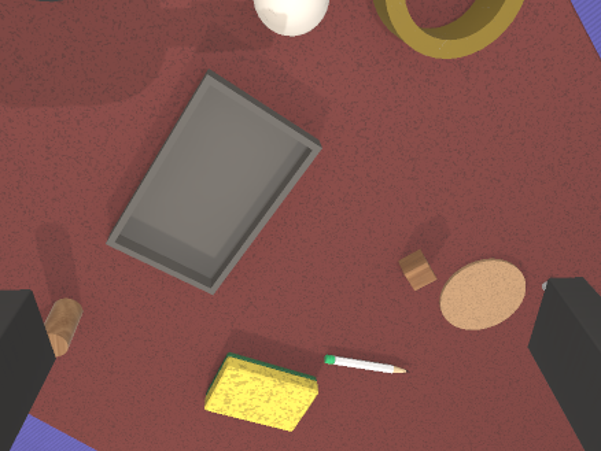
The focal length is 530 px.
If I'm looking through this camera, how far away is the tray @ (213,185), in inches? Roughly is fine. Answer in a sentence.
The depth is 19 in.

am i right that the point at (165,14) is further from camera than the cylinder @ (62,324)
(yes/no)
no

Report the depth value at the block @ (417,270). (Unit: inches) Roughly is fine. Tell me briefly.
Depth: 20 in.

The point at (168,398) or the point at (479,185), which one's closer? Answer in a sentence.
Pretty sure it's the point at (479,185).

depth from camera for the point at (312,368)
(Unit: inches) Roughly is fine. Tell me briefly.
24 in from the camera.

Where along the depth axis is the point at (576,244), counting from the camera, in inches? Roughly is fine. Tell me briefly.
Close to 22 in.

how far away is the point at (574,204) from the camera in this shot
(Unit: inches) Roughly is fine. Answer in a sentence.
It's about 21 in away.

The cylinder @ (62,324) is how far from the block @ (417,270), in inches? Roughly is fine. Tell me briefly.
About 14 in apart.

